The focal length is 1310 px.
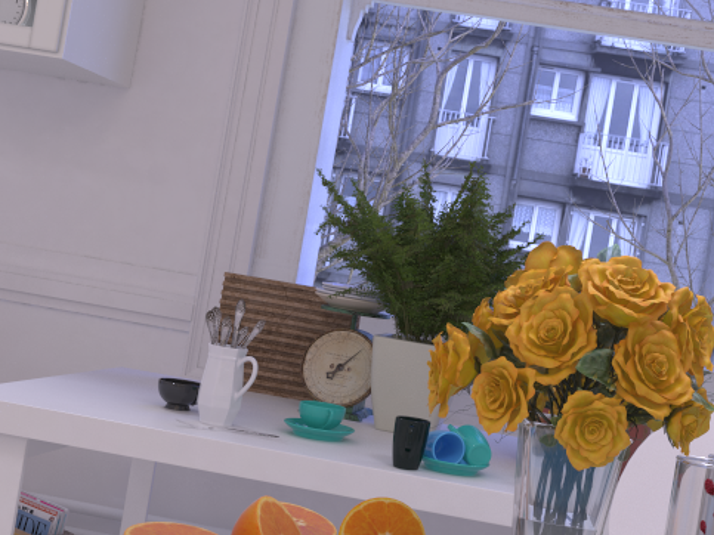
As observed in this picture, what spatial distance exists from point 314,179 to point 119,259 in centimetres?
49

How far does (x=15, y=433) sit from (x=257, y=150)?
1162 mm

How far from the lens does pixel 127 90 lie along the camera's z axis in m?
3.15

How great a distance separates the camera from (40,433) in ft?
6.87

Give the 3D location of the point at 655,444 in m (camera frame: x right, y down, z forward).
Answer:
(0.41, 0.24, 1.75)

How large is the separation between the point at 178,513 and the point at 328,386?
73cm

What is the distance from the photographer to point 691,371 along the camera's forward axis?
1025 millimetres

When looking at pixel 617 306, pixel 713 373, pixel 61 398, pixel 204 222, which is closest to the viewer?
pixel 617 306

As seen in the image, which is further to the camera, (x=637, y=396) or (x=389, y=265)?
(x=389, y=265)

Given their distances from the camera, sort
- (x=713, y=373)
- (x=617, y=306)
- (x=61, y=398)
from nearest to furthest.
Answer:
(x=617, y=306) → (x=61, y=398) → (x=713, y=373)

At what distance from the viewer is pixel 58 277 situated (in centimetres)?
315

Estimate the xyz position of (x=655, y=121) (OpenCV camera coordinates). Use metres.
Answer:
(1.43, -0.70, 6.19)

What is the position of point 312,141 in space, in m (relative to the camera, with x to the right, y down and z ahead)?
(-0.10, -0.30, 3.10)

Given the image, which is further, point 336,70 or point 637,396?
point 336,70

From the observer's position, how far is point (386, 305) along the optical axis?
2.46m

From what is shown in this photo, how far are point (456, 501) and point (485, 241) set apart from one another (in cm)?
59

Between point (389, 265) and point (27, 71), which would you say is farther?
point (27, 71)

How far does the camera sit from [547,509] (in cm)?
106

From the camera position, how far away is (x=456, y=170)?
6362 mm

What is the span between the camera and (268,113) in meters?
3.09

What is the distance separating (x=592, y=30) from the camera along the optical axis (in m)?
3.08

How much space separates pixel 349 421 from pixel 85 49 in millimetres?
1017

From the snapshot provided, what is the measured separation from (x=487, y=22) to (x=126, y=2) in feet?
11.6
